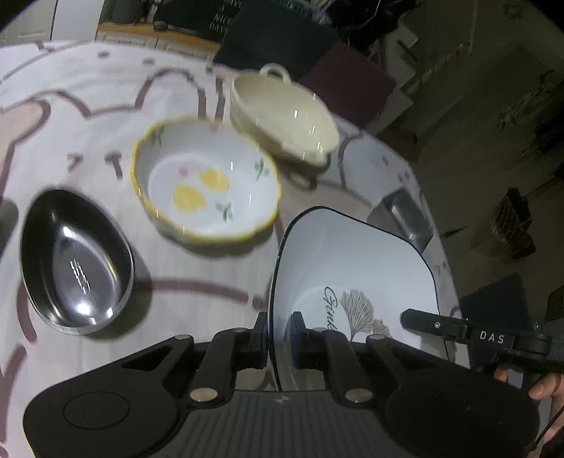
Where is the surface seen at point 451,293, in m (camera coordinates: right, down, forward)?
(0.348, 0.076, 0.456)

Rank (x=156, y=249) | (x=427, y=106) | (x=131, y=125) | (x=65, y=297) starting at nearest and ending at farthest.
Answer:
(x=65, y=297) → (x=156, y=249) → (x=131, y=125) → (x=427, y=106)

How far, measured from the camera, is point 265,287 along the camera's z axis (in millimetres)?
252

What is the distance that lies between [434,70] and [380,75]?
603mm

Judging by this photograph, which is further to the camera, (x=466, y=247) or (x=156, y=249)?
(x=466, y=247)

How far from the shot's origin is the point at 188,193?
24.4 centimetres

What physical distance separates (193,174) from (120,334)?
6.87 inches

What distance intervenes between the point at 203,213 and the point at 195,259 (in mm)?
50

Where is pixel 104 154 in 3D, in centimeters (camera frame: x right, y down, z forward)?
(-18.4, -10.5, 21.1)

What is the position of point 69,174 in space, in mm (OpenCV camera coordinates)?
(-206, -79, 183)

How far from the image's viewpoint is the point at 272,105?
362mm

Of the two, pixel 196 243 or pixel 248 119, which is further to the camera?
pixel 248 119

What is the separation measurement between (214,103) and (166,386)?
374 millimetres

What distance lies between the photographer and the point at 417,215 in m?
0.42

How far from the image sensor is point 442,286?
17.38 inches

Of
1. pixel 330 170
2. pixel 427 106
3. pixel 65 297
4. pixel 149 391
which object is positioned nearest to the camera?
pixel 149 391

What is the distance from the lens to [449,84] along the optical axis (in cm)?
180.5

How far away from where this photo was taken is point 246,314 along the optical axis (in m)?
0.23

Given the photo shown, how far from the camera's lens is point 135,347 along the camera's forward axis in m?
0.17

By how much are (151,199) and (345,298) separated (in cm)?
19.5

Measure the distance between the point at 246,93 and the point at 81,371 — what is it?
1.236ft

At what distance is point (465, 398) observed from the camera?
0.152ft

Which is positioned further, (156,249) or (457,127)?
(457,127)
